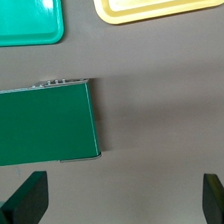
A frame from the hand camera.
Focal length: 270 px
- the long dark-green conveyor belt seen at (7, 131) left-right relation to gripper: Left.
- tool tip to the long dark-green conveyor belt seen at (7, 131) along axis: 34.4 cm.
